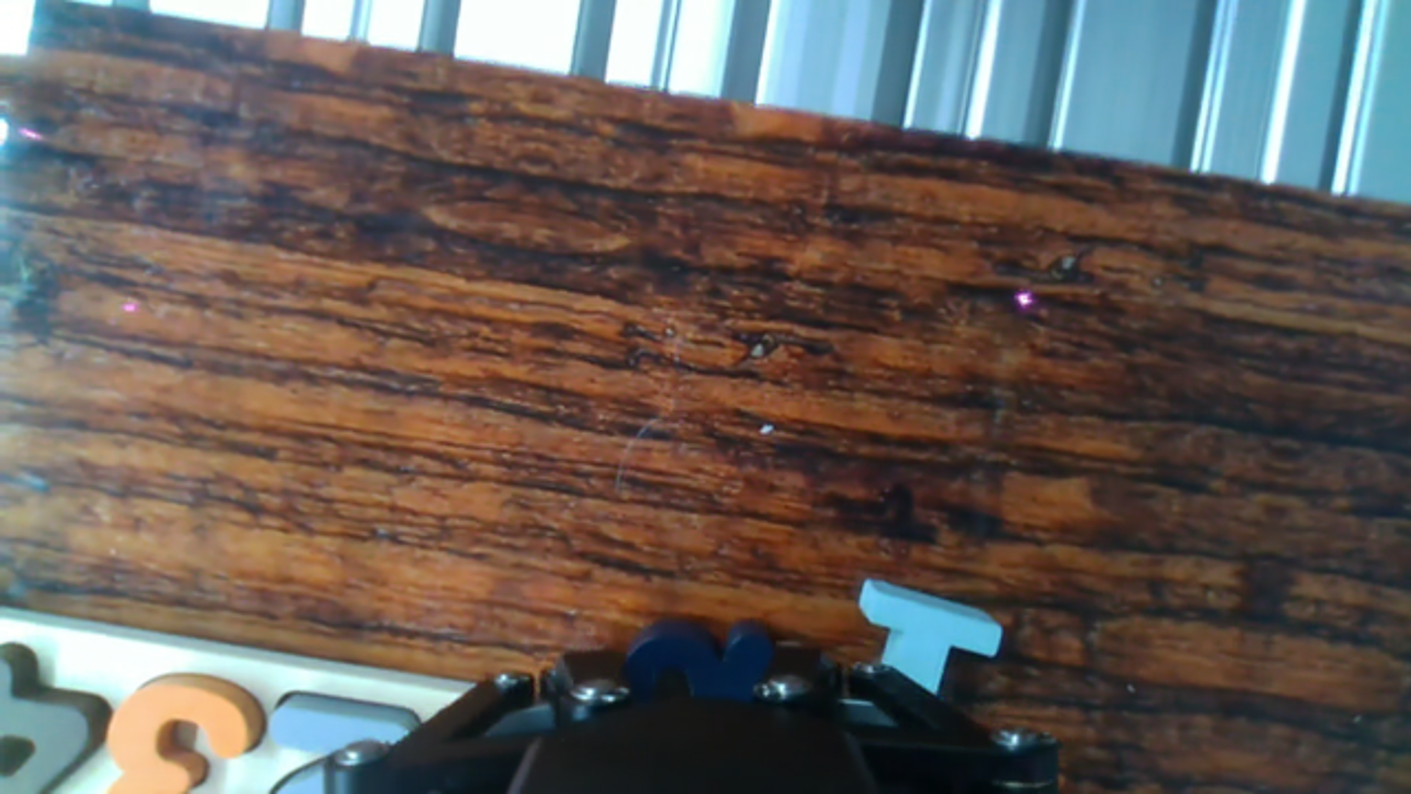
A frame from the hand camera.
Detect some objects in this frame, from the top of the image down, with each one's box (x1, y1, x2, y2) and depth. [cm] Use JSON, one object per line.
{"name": "blue-gray puzzle piece", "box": [0, 644, 110, 794], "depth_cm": 24.6}
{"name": "orange number", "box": [108, 675, 265, 794], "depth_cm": 24.7}
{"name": "blue-gray puzzle piece", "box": [269, 693, 421, 794], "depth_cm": 24.8}

